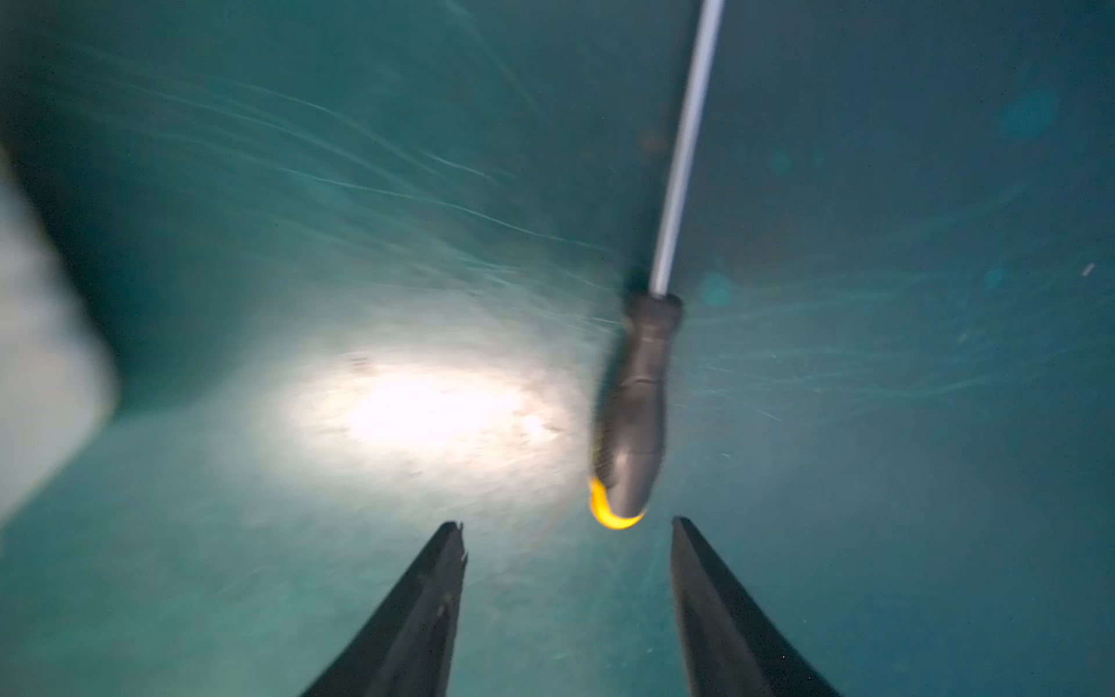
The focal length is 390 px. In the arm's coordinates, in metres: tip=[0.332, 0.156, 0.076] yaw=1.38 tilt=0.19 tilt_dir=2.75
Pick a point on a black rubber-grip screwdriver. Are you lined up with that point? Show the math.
Black rubber-grip screwdriver: pixel (633, 415)
Where the gripper would land: (561, 419)
Offset right in the picture ≈ 0.024 m
Offset up in the picture ≈ 0.014 m
Picture right, in the arm's axes = (cos(yaw), sin(yaw)) = (cos(1.38), sin(1.38)) = (0.190, 0.982)
Picture up, in the arm's axes = (-sin(yaw), cos(yaw)) = (-0.982, 0.190)
Move = offset right × picture right + offset up × picture up = 0.024 × (0.190, 0.982) + 0.014 × (-0.982, 0.190) = (-0.009, 0.026) m
Goal = tip + move = (0.332, 0.156) + (-0.009, 0.026) = (0.323, 0.182) m
Distance to move = √((-0.009)² + 0.026²) = 0.028 m
Lined up (within 0.02 m)? 0.028 ≥ 0.02, so no
